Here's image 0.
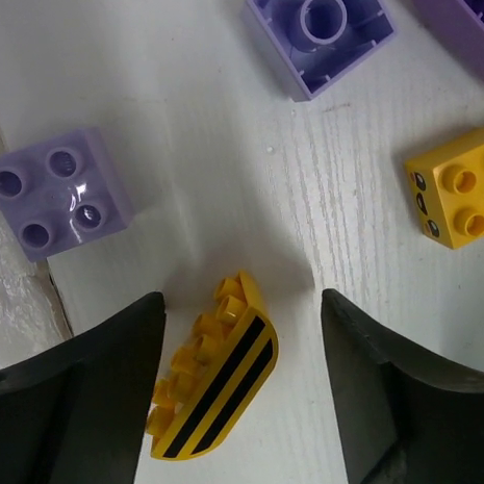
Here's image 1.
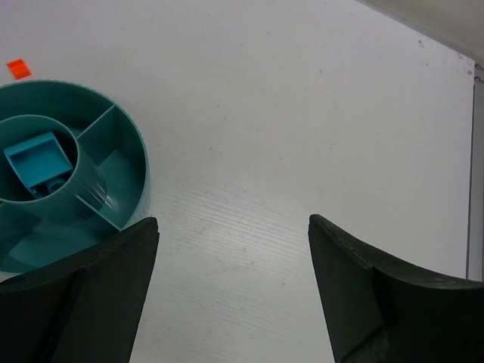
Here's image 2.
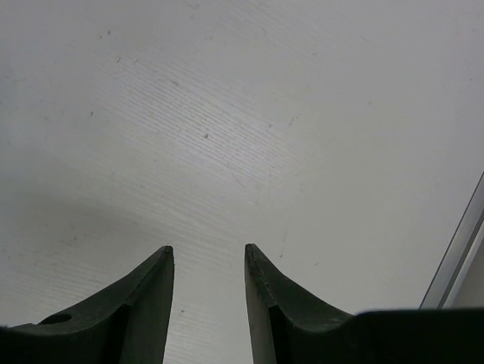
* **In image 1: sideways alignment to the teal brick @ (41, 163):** Left by 13.4 cm
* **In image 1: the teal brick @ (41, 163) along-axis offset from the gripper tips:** 6.2 cm
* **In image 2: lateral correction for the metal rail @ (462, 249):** Right
